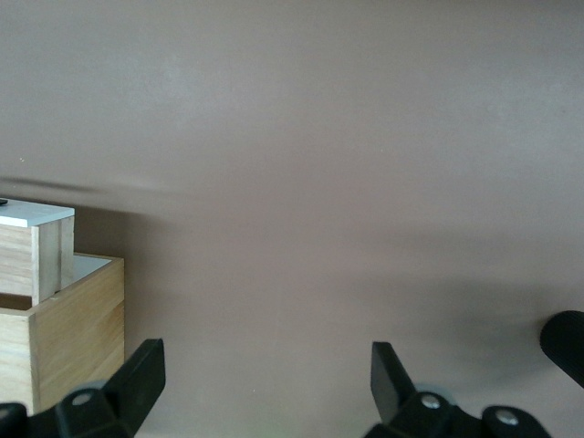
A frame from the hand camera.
Verify: the point at (265,119) has smaller depth from the camera than the point at (235,391). True or false? true
Tell me the depth offset from the point at (509,120) to the point at (411,351). Use millimeters. 84mm
Which is closer: the point at (95,120), the point at (312,410)? the point at (95,120)
Estimate the camera's range to the point at (566,252). Use millimeters. 548mm
I want to know how far the point at (509,120) is from the point at (566,252). Use millimeters. 229mm
How far is the point at (411,351) to the point at (265,119)? Use millimeters. 450mm
